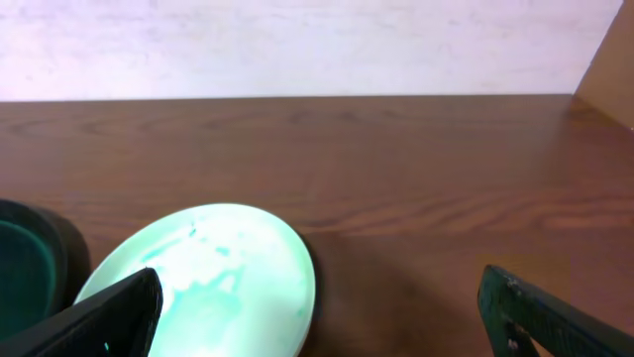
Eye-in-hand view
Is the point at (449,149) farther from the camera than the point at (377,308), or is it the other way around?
The point at (449,149), it's more distant.

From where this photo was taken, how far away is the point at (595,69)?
Somewhere near 59.4 cm.

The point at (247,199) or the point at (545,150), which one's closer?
Going with the point at (247,199).

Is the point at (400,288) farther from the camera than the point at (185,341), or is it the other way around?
The point at (400,288) is farther.

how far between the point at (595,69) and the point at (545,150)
Roughly 27.2 cm in a straight line.

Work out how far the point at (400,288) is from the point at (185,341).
The distance is about 18.1 cm.

